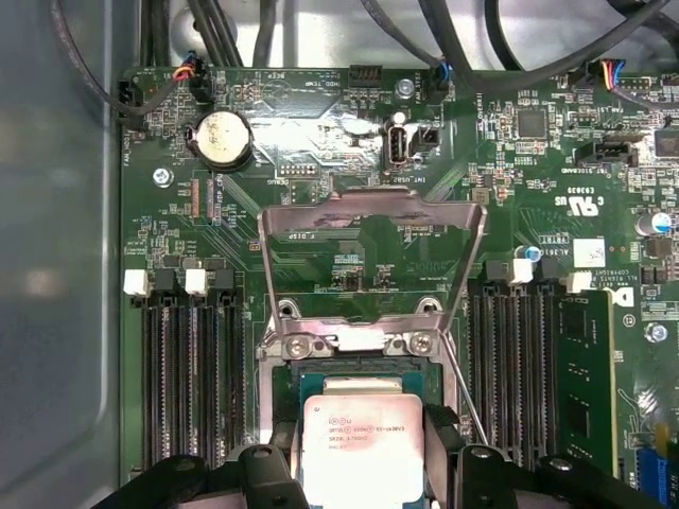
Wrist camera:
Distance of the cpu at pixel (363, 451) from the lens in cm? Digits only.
14.7
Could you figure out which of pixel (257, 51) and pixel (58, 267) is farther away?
pixel (257, 51)
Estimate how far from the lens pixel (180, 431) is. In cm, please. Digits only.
15.7
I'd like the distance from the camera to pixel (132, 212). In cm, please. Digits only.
16.0
